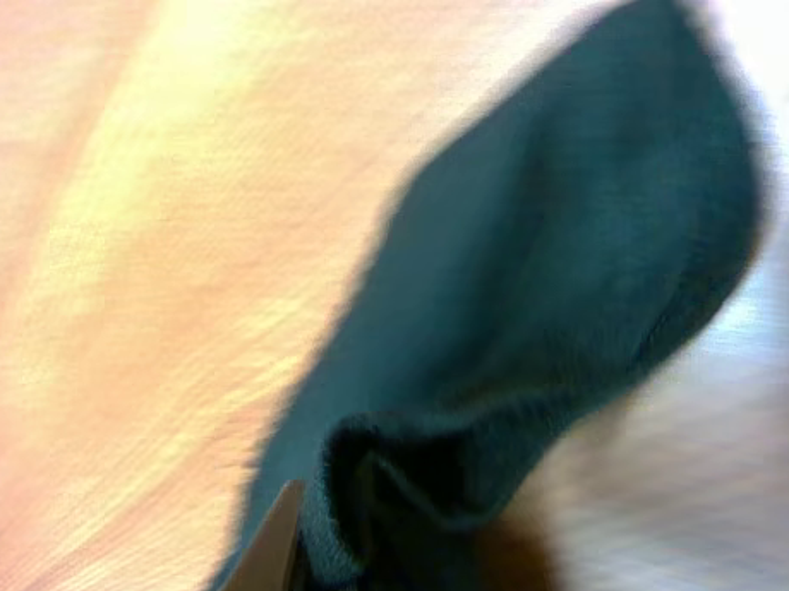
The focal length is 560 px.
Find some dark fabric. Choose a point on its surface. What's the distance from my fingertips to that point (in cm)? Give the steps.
Where the fingertips would meet: at (318, 510), depth ≈ 9.5 cm
Dark fabric: at (558, 264), depth ≈ 12.3 cm
Forward = object depth - fingertip depth = 12.3 - 9.5 = 2.8 cm
Right of the fingertips ≈ 5.3 cm
Down from the fingertips ≈ -4.4 cm
Distance = √(forward² + right² + down²) = √(2.8² + 5.3² + (-4.4)²) = 7.4 cm
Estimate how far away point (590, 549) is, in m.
0.126
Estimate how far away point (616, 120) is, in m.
0.115
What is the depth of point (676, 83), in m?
0.108
